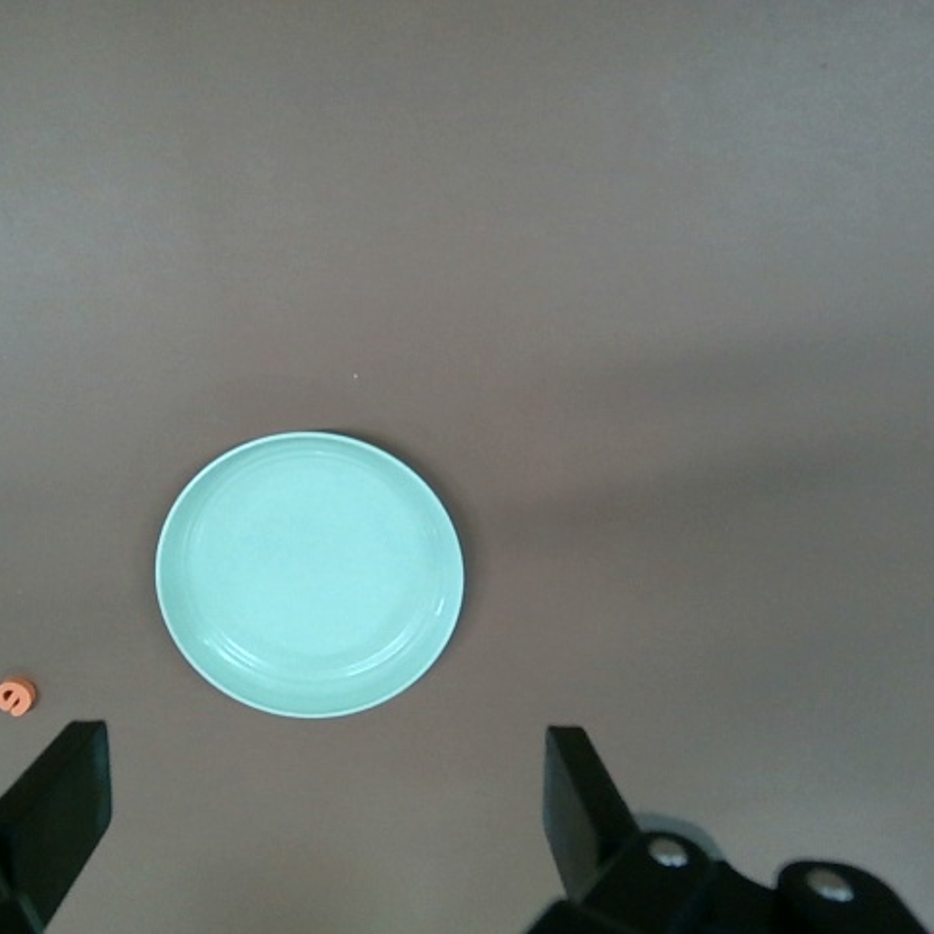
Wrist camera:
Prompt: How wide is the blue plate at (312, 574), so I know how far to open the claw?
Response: 19.7cm

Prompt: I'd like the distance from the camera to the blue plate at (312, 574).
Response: 50.8cm

